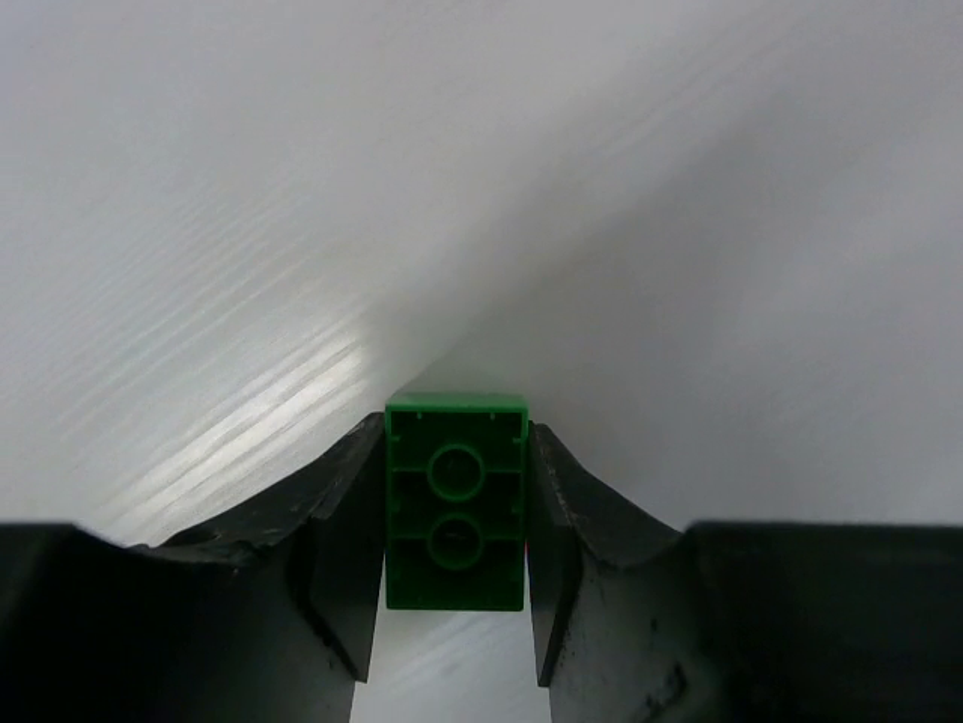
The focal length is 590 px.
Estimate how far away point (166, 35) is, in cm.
13.8
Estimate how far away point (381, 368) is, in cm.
14.9
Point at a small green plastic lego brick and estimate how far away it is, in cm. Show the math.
Location: (456, 505)
Edges: (454, 608), (457, 400)
Span in pixels = √((457 − 454)² + (608 − 400)²) = 208 px
True span ≈ 4.6 cm
Depth = focal length × true span / span in pixels = 590 × 4.6 / 208 = 13.0 cm
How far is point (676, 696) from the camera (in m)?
0.043
